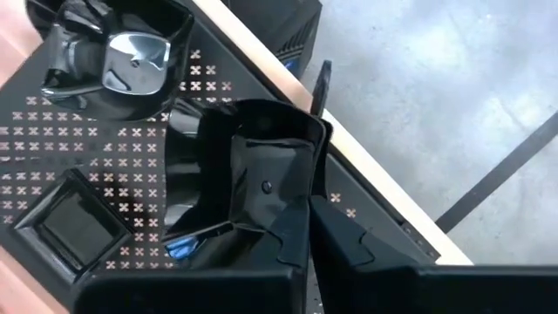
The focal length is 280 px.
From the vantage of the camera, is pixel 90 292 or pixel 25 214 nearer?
pixel 90 292

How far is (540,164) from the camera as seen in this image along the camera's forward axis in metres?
1.103

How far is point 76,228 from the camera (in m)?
0.206

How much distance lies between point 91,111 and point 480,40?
1350 mm

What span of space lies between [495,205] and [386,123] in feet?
1.790

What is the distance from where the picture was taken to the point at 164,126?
8.14 inches

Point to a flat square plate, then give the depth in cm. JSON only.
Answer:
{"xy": [70, 221], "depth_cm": 20.6}

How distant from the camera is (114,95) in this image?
0.185 m

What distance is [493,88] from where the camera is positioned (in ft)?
3.631

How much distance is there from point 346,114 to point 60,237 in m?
1.029

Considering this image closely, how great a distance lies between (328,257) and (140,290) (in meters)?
0.051

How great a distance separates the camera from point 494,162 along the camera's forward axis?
1.116 metres

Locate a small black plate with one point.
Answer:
(253,174)

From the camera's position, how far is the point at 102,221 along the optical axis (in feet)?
0.666

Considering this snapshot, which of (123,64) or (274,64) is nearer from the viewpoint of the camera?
(123,64)

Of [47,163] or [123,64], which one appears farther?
[47,163]

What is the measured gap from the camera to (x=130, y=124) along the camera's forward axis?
20.7cm

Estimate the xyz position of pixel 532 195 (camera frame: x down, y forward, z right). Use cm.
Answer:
(15.1, 111.2, 98.4)

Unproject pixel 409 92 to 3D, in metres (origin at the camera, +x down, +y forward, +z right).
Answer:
(-0.257, 1.115, 0.494)
